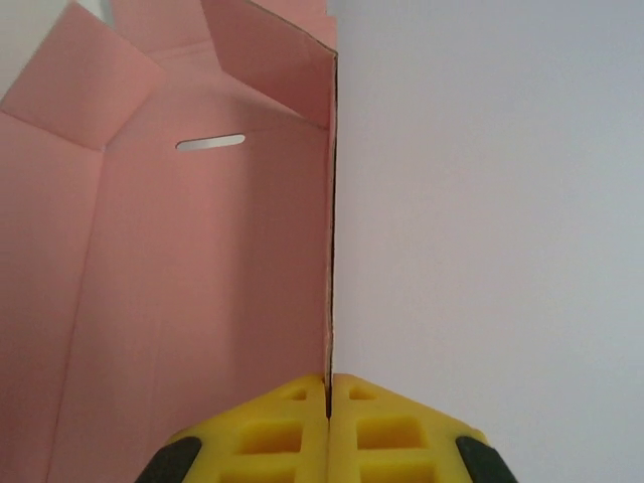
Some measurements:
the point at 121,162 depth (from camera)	0.122 meters.
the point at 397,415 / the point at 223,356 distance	0.054 meters.
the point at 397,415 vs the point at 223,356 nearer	The point at 397,415.
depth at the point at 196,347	0.108 meters.
